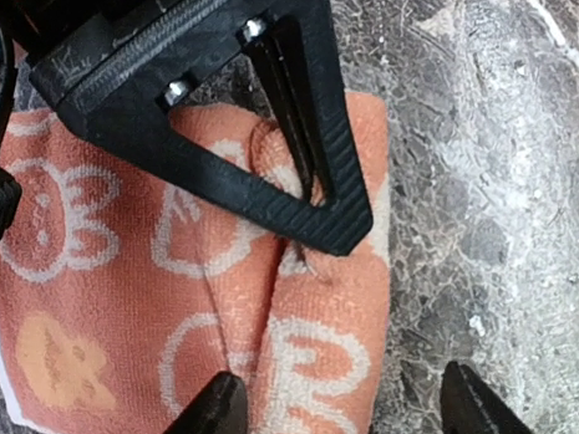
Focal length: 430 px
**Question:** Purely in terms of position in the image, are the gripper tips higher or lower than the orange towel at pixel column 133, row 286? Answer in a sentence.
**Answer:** In the image, the gripper tips appear lower than the orange towel at pixel column 133, row 286.

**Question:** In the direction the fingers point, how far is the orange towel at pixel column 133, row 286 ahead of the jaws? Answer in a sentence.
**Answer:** That'd be 3.6 cm.

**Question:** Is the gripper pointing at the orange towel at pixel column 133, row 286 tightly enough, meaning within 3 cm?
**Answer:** no

